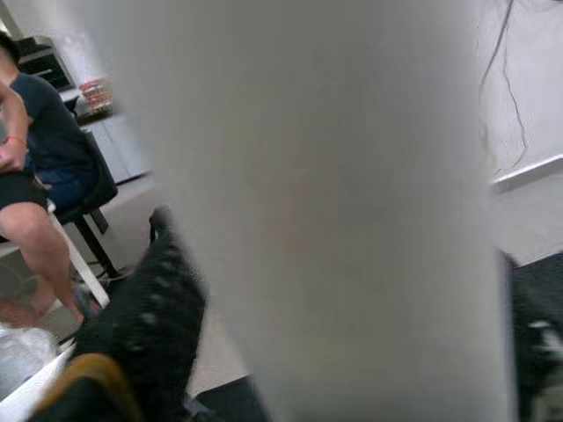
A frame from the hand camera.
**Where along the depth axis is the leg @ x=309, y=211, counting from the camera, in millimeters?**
Close to 43 mm.

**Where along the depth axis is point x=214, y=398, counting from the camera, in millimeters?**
Close to 242 mm.

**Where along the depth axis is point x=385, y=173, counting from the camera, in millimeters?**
Close to 41 mm.

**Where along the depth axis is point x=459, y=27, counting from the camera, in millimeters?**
Close to 38 mm.

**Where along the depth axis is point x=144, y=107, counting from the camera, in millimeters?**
Close to 44 mm.

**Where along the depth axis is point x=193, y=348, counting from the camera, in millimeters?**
Close to 70 mm.

